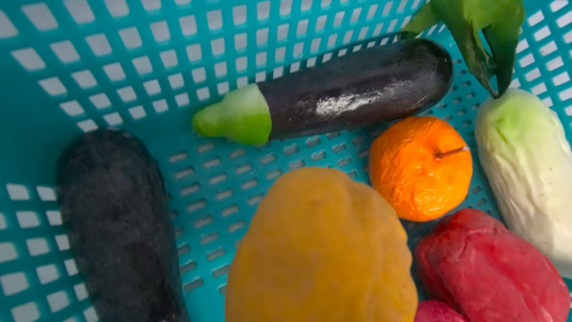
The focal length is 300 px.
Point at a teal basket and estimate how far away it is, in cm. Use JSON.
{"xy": [38, 60], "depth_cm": 10.3}
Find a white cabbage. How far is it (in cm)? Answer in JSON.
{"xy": [536, 181], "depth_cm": 18.7}
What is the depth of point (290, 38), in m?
0.152
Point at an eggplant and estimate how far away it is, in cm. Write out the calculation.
Location: (355, 88)
Opposite edges: (195, 128), (452, 67)
Size in pixels = sqrt((452 - 195)^2 + (128 - 67)^2) = 264 px
True size: about 15.2 cm
Depth = focal length * true size / size in pixels = 300 * 15.2 / 264 = 17.3 cm
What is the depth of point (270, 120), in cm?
15.8
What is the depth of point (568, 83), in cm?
20.2
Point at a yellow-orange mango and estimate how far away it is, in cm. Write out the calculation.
Location: (318, 265)
Opposite edges: (225, 313), (415, 313)
Size in pixels = 415 - 225 = 190 px
True size: about 4.9 cm
Depth = focal length * true size / size in pixels = 300 * 4.9 / 190 = 7.7 cm
